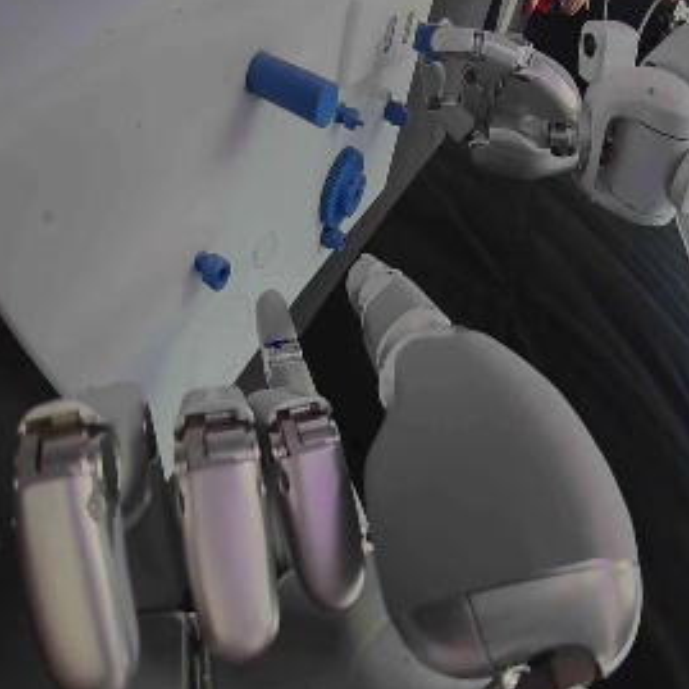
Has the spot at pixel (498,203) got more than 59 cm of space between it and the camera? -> yes
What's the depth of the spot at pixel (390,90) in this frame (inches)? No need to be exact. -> That's 12 in.
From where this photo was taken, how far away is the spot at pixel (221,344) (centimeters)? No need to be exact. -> 24 cm from the camera.
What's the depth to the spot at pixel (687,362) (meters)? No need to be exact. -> Estimated at 1.03 m.
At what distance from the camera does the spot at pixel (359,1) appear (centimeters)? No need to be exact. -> 18 cm or so.
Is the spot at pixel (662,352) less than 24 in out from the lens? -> no
